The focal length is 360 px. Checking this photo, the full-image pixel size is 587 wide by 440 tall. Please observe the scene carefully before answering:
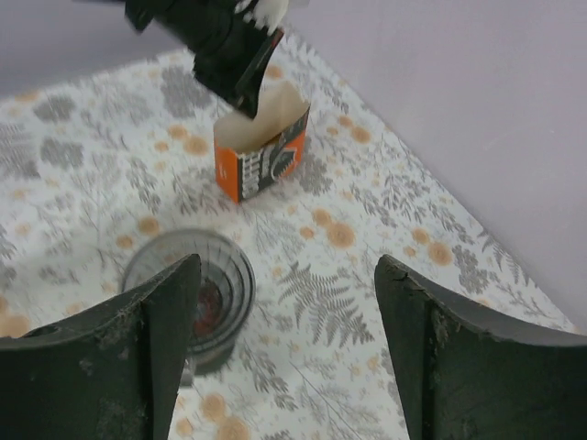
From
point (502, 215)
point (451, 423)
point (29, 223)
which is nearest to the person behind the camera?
point (451, 423)

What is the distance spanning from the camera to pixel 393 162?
665 mm

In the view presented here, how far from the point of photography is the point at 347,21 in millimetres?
665

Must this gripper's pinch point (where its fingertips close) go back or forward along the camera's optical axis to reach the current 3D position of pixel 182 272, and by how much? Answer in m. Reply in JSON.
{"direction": "back", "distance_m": 0.023}

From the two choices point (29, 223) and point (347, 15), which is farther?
point (347, 15)

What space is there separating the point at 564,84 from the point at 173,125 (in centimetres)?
56.7

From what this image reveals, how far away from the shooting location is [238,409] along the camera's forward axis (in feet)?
1.430

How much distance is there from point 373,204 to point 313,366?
0.282 meters

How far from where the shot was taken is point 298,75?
72.1 centimetres

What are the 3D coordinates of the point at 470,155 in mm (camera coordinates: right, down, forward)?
(300, -111, 601)

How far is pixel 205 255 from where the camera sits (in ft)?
1.054

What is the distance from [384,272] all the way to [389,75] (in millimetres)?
605

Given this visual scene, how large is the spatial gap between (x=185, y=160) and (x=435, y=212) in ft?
1.427

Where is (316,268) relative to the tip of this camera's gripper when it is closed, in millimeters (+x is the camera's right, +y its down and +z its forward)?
(40, 53, 391)

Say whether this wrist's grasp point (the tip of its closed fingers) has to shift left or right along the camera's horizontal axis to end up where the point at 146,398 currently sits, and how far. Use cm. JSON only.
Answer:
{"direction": "left", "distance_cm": 3.6}

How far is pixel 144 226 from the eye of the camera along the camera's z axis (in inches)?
20.34

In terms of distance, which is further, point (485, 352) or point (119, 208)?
point (119, 208)

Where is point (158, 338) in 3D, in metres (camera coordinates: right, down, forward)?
(-0.038, 0.033, 0.102)

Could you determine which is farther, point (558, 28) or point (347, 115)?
point (347, 115)

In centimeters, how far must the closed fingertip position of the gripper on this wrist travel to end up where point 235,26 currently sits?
29.8

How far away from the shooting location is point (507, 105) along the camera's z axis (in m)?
0.516

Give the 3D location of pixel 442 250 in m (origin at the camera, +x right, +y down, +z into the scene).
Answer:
(0.252, 0.049, 0.599)

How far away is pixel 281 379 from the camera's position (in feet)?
1.511

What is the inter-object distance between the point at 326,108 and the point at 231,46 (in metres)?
0.360

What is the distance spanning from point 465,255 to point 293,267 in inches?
11.74

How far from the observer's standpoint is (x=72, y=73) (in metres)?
0.625

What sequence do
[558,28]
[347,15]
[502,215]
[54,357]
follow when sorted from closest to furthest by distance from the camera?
[54,357]
[558,28]
[502,215]
[347,15]
